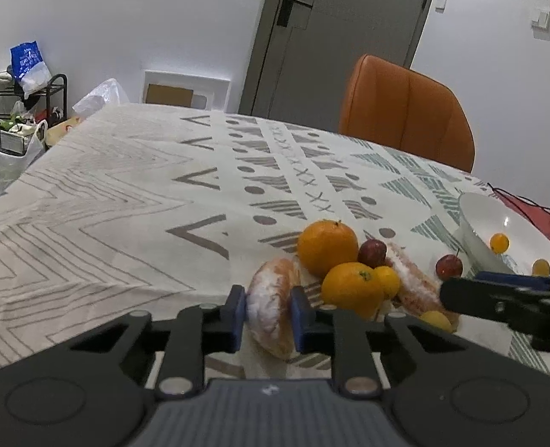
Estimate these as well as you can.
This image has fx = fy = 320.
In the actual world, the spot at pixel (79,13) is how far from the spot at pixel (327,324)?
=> Roughly 183.9 cm.
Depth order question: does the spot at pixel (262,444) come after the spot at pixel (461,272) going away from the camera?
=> No.
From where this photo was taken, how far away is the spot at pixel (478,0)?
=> Roughly 96.4 cm.
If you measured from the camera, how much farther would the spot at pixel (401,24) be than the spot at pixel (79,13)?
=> Roughly 27.3 cm.
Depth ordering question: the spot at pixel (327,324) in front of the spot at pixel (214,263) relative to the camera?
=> Yes.
